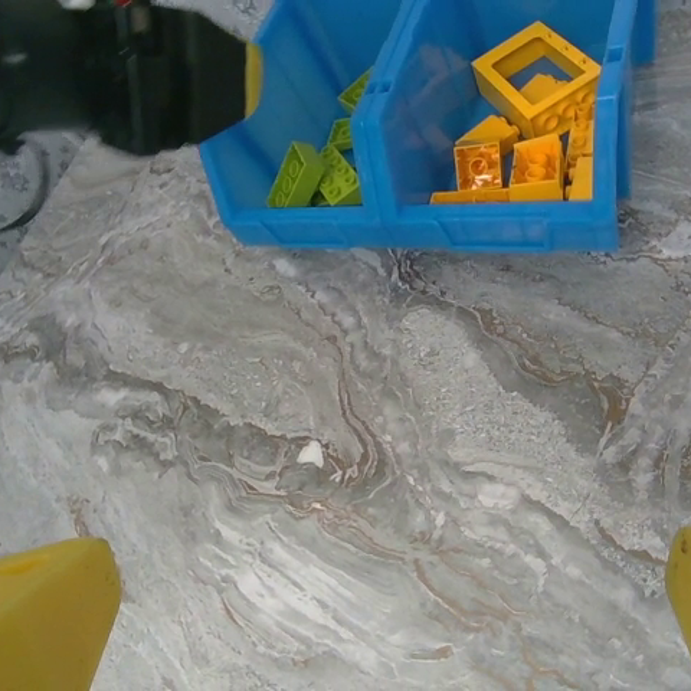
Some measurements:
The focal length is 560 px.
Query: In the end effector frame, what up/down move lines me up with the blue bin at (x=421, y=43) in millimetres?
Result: 97 millimetres up.
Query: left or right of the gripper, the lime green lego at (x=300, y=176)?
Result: Left.
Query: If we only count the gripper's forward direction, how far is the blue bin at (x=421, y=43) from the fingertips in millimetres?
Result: About 377 millimetres.
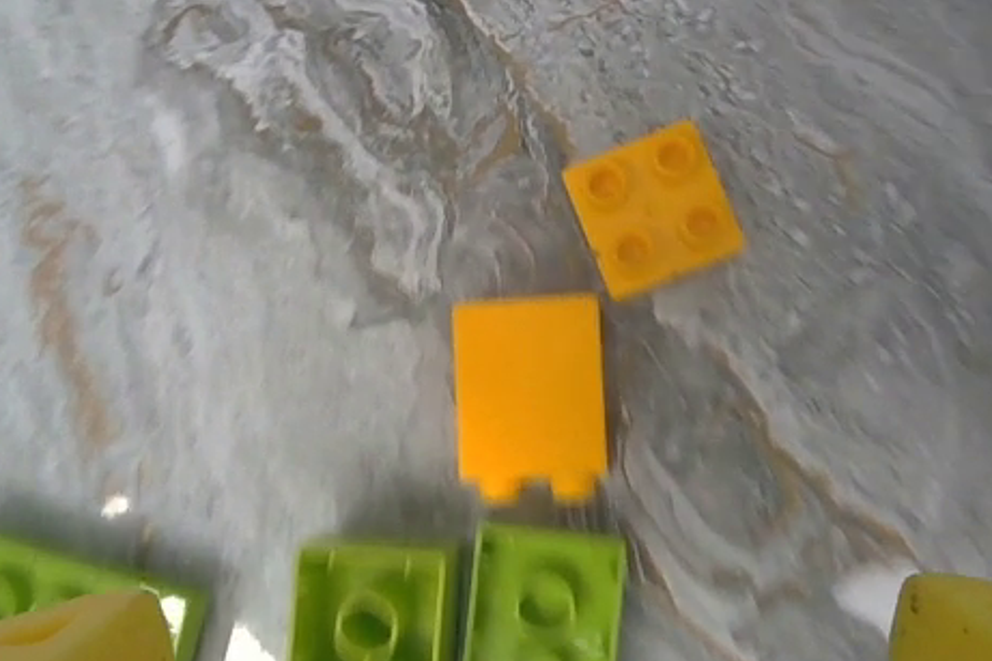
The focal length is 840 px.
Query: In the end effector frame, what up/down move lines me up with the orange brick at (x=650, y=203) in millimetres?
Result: 13 millimetres up.
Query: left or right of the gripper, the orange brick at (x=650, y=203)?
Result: Right.
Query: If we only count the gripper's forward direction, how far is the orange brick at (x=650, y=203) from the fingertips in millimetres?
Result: About 108 millimetres.
